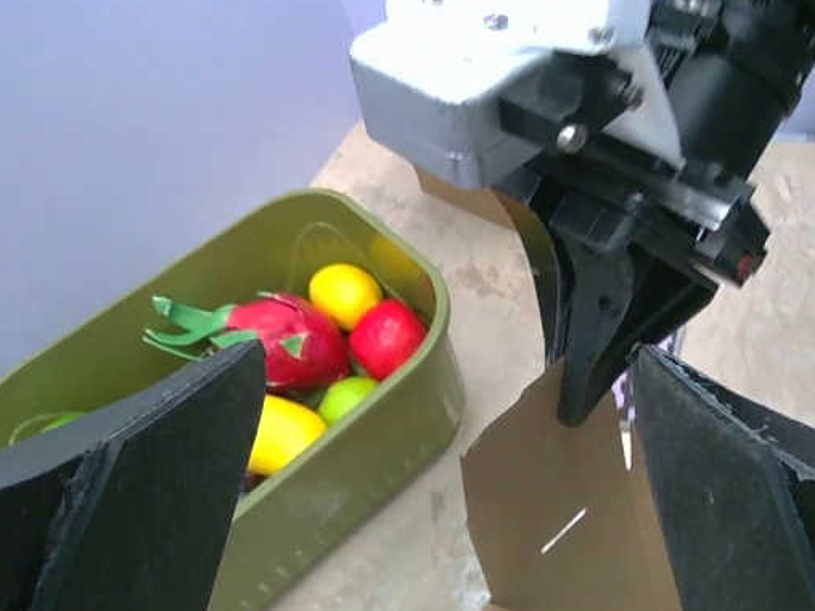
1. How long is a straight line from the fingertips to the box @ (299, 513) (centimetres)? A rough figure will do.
38 cm.
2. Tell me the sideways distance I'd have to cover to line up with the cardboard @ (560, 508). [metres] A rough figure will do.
0.04 m to the right.
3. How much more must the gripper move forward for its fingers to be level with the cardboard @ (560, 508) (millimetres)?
17 mm.
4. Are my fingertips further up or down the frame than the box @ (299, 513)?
Up.
